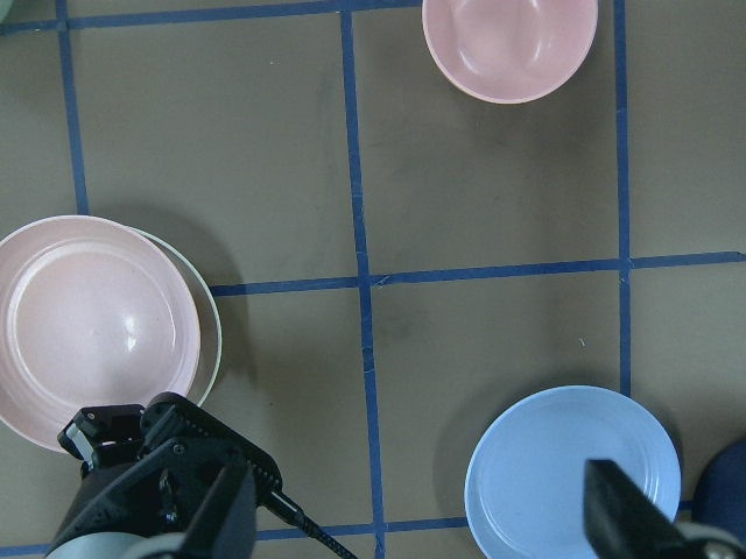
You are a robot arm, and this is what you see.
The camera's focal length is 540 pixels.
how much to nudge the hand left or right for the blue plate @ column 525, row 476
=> 12.9 cm to the right
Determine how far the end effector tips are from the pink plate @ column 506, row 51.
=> about 41.1 cm
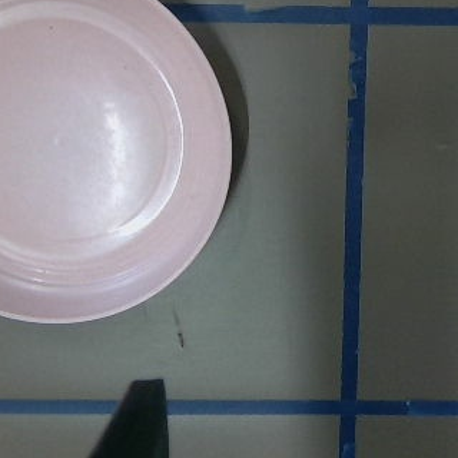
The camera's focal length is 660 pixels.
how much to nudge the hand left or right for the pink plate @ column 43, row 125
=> 16.0 cm to the left
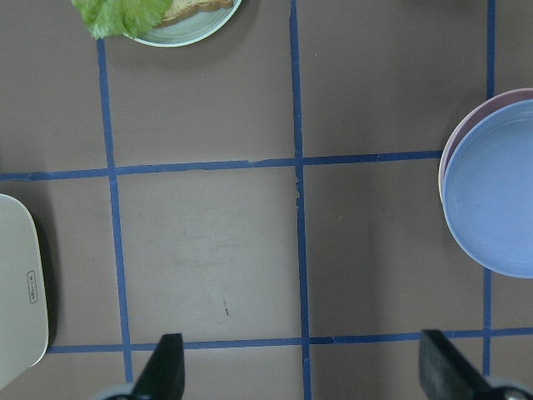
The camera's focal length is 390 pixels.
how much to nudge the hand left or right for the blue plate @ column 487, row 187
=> 26.3 cm to the right
